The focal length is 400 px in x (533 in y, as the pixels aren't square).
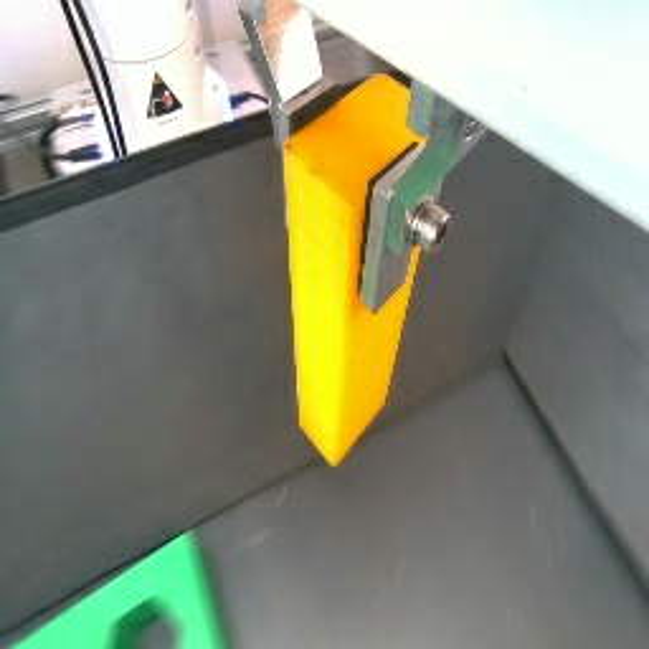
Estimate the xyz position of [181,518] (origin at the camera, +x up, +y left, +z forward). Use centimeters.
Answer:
(-11.8, 11.2, 32.6)

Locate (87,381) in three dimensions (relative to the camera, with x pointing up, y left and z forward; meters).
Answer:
(-0.030, 0.169, 0.290)

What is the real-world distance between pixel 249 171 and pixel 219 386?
129mm

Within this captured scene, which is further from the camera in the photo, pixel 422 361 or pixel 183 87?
pixel 183 87

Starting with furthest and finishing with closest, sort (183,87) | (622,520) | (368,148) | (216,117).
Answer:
(216,117), (183,87), (622,520), (368,148)

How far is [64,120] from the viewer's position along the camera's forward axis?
48.8 centimetres

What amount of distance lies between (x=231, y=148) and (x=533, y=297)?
0.30 m

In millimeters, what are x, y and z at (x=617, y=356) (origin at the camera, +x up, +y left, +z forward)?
(-19, -260, 340)

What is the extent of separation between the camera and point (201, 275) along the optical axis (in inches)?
11.94

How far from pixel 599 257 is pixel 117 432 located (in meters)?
0.43

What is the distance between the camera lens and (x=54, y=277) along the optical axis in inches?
10.79

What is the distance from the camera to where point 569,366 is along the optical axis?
364mm

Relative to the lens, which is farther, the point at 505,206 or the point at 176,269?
the point at 505,206

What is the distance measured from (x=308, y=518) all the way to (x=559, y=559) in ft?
0.69

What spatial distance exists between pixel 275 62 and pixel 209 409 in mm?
239

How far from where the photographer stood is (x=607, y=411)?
1.119ft

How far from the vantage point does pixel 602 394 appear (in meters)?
0.34

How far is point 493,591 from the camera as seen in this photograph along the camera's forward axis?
31.6cm

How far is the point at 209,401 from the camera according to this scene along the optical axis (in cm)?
31.9

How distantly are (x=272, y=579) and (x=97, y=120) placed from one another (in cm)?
40.6

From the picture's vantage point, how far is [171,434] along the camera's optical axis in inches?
12.37

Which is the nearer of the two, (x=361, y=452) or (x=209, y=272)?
(x=209, y=272)

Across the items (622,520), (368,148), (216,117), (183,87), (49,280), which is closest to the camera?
(368,148)
